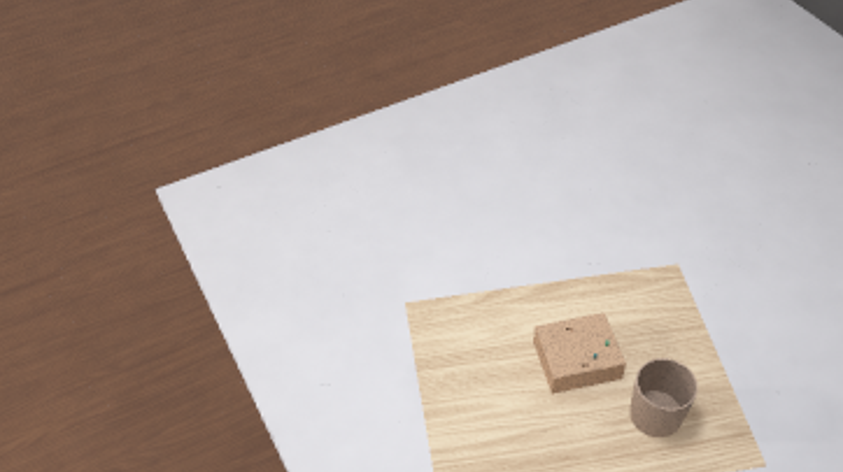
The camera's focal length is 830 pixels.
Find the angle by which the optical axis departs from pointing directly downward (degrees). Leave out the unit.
42

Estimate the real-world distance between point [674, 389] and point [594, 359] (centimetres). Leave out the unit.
9.4

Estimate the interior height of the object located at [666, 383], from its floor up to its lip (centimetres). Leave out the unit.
5.9

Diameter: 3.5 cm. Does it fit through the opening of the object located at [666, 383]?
yes

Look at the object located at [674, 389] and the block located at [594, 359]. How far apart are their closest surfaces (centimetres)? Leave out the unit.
2.6

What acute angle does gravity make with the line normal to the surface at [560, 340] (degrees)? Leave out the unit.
1

